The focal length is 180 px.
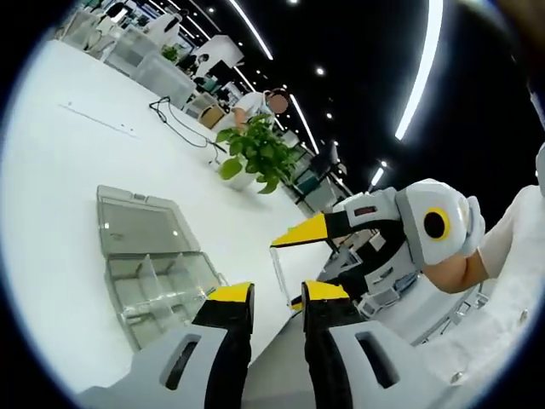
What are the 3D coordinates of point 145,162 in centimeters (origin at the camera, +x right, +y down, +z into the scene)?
(-30.9, -9.7, 33.3)

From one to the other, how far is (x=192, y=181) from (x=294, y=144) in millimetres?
5355

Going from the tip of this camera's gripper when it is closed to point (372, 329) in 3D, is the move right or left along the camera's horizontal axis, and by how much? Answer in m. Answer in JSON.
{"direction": "right", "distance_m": 0.036}

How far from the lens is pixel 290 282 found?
1.677 feet

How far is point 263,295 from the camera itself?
36.4 centimetres

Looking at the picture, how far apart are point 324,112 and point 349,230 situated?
5.01 m

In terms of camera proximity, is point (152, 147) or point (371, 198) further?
point (152, 147)

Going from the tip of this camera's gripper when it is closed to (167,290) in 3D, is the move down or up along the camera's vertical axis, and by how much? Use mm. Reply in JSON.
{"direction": "down", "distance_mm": 62}

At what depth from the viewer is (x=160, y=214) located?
0.841 ft

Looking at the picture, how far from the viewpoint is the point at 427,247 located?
0.11 m

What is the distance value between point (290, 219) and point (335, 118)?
13.430 ft

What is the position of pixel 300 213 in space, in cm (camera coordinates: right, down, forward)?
(22.8, 9.6, 169.6)

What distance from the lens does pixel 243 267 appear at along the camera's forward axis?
1.269ft

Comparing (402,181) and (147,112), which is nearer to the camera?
(147,112)

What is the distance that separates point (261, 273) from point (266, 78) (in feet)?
19.62

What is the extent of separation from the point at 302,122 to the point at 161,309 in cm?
584.0

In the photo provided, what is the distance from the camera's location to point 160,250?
20.4 centimetres

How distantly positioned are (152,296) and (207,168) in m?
0.54

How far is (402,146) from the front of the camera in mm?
2868

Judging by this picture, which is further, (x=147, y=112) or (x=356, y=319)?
(x=147, y=112)

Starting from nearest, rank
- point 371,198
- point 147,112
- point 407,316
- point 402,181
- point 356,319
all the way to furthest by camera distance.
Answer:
point 356,319 → point 371,198 → point 147,112 → point 407,316 → point 402,181

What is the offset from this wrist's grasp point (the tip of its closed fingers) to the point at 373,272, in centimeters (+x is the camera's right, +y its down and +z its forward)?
(8.2, 0.2, 1.7)

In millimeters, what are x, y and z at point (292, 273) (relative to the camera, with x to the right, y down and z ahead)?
(55, 236, 575)

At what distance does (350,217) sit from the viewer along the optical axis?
0.15 meters

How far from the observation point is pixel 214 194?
1.754ft

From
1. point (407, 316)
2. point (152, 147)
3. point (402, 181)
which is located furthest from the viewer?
point (402, 181)

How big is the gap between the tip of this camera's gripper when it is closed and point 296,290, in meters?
0.44
